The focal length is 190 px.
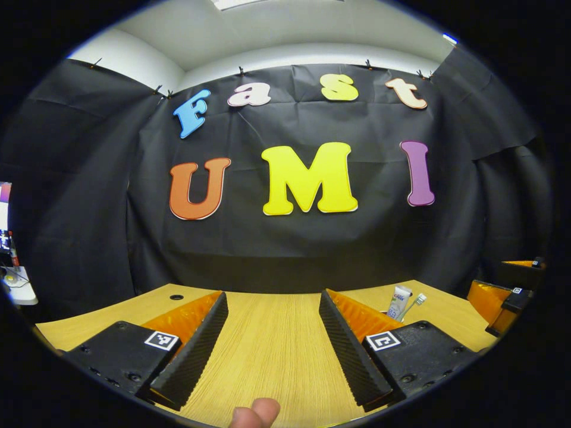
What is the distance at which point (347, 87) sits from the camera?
1.784 feet

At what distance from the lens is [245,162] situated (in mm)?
565

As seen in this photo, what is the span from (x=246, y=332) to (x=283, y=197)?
1.308 ft

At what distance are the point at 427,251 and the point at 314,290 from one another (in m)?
0.388

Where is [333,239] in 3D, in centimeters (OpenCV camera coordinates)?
(13.2, 7.7, 49.8)

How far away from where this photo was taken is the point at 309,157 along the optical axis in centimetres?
54.2

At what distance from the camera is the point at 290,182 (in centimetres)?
53.5

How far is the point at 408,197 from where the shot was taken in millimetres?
475

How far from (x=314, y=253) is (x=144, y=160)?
0.750m

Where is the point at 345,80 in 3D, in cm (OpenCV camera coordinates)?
(24.8, -60.6, 55.2)

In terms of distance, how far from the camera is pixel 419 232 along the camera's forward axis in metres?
0.478

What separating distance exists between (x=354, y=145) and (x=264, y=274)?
509 mm

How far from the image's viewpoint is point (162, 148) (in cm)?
61.0

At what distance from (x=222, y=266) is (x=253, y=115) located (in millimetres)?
571

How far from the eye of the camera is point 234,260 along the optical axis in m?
0.523

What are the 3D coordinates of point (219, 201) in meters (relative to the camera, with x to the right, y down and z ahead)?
(-0.202, -0.046, 0.560)

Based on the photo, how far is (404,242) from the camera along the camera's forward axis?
48.7cm

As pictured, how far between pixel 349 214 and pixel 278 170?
0.249 meters
